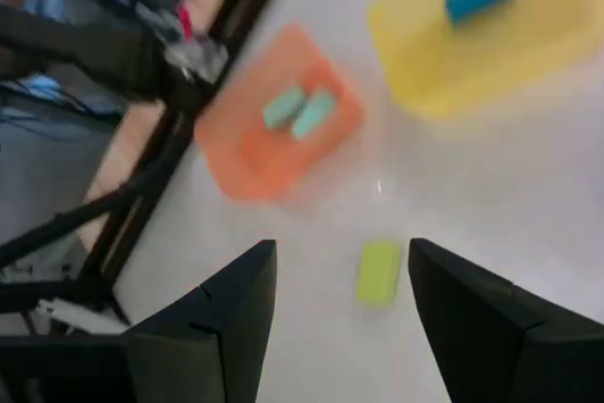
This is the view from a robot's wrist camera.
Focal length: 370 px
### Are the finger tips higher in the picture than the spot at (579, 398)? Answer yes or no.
yes

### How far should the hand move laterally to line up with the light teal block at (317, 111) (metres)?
left: 0.011 metres

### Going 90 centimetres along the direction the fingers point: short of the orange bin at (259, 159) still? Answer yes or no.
no

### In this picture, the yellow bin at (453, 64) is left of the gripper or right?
right

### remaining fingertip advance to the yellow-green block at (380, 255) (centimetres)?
22.4 centimetres

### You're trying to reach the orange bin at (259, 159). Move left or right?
left

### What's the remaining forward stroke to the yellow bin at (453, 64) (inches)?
12.0 inches

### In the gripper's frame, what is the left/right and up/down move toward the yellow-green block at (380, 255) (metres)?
right: 0.052 metres, then down: 0.126 metres

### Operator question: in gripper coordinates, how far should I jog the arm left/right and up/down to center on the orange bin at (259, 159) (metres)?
left: 0.088 metres, then down: 0.070 metres

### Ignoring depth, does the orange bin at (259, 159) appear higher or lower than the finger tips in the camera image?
higher

